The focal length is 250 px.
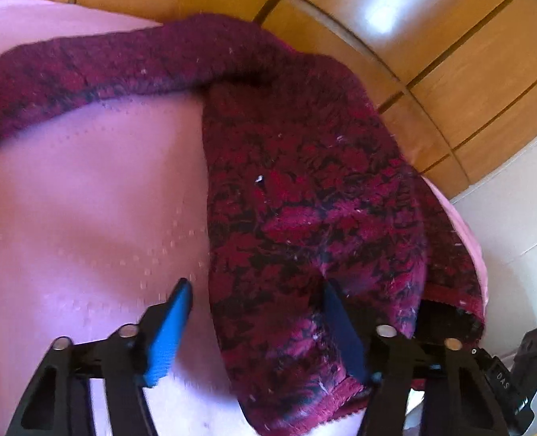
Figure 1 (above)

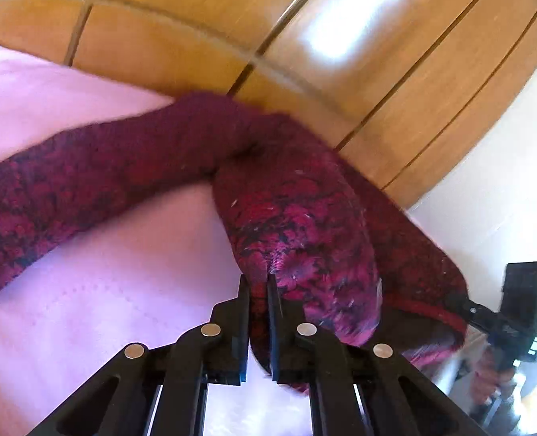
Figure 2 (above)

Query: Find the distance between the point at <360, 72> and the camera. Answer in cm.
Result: roughly 52.0 centimetres
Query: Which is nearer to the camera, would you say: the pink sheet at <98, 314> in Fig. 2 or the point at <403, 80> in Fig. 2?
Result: the pink sheet at <98, 314> in Fig. 2
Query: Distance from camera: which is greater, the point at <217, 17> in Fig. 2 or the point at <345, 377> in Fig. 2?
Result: the point at <217, 17> in Fig. 2
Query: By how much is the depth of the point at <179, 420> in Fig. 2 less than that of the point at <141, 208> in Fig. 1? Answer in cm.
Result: 9.6 centimetres
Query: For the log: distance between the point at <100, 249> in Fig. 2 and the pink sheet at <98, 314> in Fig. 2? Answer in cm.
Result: roughly 5.8 centimetres
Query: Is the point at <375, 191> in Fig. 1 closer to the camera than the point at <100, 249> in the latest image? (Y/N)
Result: Y
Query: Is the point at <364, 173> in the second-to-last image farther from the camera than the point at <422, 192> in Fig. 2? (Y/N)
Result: N
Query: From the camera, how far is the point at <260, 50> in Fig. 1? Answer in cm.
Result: roughly 24.3 centimetres
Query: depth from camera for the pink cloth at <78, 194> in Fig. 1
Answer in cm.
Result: roughly 11.3 centimetres
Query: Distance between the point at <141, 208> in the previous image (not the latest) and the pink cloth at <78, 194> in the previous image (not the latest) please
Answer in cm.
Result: roughly 4.2 centimetres
